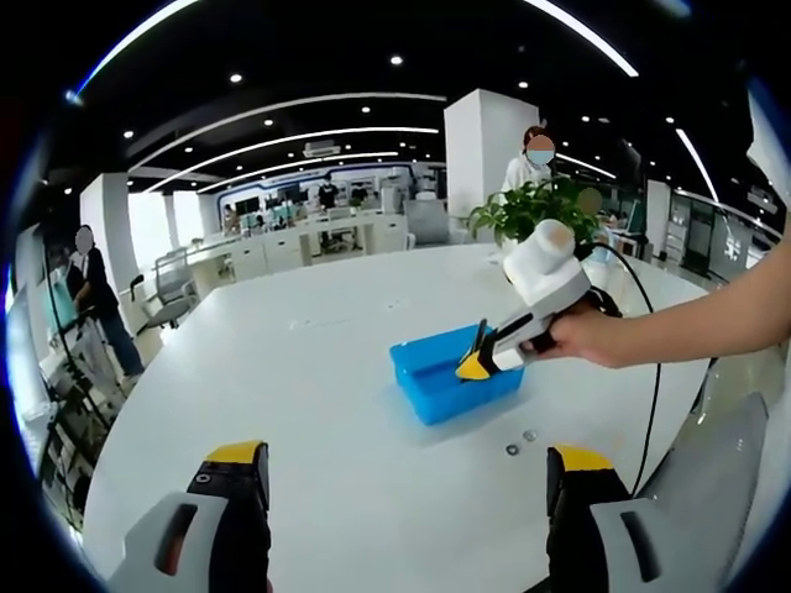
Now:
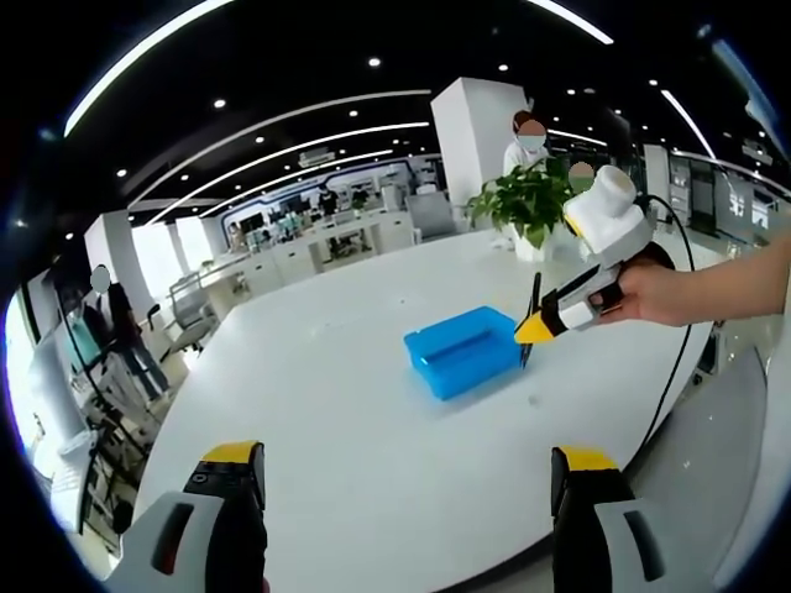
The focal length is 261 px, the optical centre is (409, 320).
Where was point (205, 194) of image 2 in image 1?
[206, 170]
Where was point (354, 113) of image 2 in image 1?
[366, 109]
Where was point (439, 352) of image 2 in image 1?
[426, 369]
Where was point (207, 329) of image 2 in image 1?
[186, 307]
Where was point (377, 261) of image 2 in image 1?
[366, 261]
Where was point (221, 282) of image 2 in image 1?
[208, 261]
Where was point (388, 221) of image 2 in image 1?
[383, 223]
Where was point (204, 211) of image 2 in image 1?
[202, 187]
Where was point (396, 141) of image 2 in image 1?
[402, 144]
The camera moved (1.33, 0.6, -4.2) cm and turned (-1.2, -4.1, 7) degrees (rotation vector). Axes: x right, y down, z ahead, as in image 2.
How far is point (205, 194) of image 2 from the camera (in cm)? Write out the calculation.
Same point in image 1: (206, 170)
Lens distortion: too large to triangulate
Depth ≈ 386.3 cm
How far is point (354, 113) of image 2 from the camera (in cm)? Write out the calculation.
Same point in image 1: (366, 109)
Lens distortion: too large to triangulate
Depth ≈ 325.7 cm
